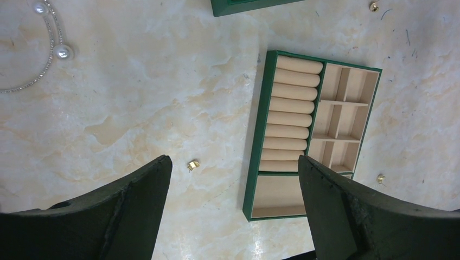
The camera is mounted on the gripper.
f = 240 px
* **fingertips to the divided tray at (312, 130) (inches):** 7.1
